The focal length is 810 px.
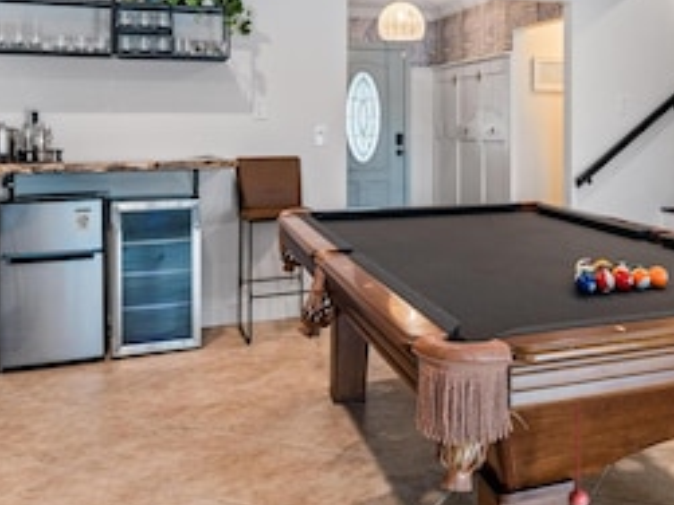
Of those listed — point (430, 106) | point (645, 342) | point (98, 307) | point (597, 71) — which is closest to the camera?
point (645, 342)

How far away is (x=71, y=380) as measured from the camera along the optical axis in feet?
15.1

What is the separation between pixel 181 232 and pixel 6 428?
1385mm

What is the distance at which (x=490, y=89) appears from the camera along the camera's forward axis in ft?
24.7

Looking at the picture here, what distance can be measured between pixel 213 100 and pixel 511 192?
2927 mm

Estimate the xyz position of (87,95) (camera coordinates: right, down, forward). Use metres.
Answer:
(-1.42, -0.96, 5.20)

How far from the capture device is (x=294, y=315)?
5.67 metres

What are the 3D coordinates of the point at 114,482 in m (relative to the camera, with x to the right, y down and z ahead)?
(-0.74, 0.78, 3.33)

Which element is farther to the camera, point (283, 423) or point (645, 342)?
point (283, 423)

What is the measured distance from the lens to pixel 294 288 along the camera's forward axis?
5.63m

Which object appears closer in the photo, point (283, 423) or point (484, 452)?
point (484, 452)

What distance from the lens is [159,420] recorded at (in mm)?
3910

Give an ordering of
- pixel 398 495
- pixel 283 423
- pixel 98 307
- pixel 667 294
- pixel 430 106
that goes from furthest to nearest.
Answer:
pixel 430 106
pixel 98 307
pixel 283 423
pixel 398 495
pixel 667 294

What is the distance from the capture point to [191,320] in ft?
16.5

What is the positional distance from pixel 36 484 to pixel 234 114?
2651 mm

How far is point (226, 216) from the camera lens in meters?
5.45

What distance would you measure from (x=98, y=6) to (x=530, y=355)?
4.08 m

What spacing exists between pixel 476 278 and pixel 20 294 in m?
3.04

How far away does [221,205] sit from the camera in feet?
17.8

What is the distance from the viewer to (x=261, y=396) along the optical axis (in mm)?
4126

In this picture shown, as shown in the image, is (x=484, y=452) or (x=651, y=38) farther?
(x=651, y=38)

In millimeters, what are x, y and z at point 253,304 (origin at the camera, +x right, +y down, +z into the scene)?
(-481, 304, 5586)

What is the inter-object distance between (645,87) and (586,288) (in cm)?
439
